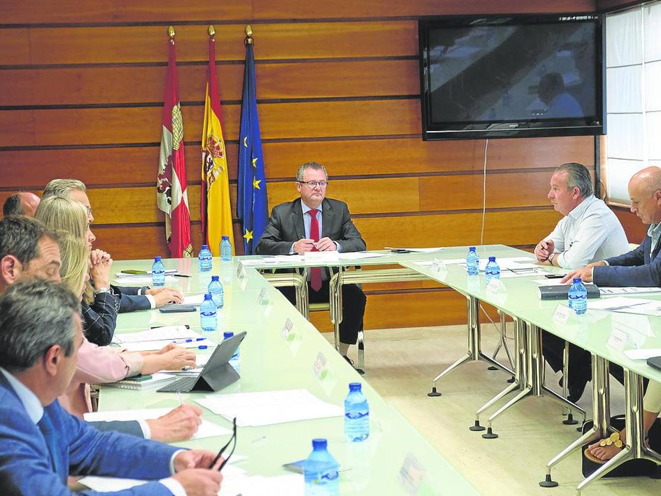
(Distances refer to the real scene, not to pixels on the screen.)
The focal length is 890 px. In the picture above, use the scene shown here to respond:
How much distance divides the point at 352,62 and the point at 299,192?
1280 mm

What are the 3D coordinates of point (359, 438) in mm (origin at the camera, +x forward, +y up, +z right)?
(2235, -478, 73)

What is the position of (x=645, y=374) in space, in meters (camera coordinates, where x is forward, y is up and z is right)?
(2.83, -0.40, 1.00)

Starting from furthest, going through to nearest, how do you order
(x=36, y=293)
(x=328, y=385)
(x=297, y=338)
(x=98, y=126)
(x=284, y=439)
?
(x=98, y=126)
(x=297, y=338)
(x=328, y=385)
(x=284, y=439)
(x=36, y=293)

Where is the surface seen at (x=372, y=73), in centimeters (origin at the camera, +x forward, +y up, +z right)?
(743, 146, 35)

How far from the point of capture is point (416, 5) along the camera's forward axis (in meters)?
7.41

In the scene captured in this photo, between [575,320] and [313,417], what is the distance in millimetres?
1685

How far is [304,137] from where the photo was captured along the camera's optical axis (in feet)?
24.4

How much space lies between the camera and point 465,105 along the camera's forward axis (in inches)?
286

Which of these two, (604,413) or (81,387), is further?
(604,413)

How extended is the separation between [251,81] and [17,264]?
16.0 ft

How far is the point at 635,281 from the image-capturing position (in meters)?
4.57

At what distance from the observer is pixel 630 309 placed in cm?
390

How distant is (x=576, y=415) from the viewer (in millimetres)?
4763

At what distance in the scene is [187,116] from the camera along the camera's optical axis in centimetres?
726

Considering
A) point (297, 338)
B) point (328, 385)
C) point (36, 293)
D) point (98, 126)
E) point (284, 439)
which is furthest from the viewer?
point (98, 126)

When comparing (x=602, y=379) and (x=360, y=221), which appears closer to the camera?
(x=602, y=379)

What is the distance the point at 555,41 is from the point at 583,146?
1.01 meters

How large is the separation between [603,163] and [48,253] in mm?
6129

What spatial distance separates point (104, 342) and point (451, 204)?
15.2ft

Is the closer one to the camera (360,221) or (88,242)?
(88,242)

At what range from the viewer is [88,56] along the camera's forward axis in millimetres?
7098

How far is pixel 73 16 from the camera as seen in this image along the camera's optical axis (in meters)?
7.05
